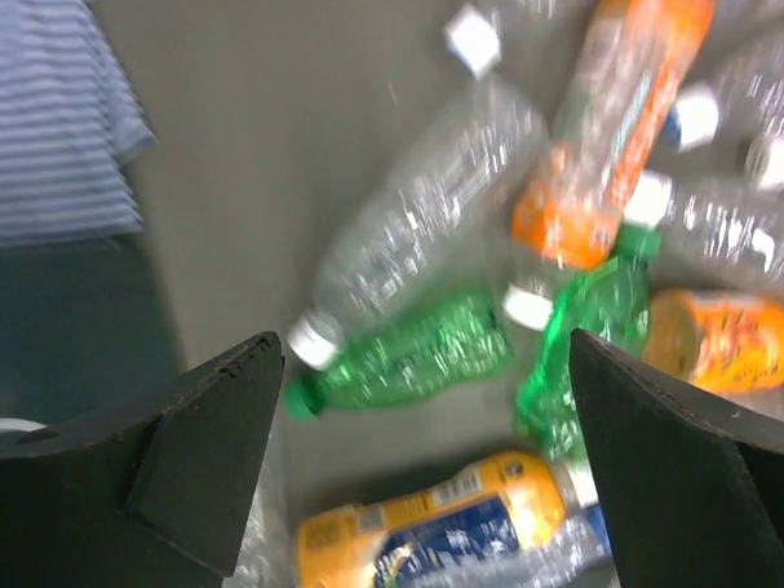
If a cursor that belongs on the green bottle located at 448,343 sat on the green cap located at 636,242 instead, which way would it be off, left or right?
right
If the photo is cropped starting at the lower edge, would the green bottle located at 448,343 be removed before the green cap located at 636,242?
yes
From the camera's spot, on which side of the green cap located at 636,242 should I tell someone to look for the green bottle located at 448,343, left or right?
left
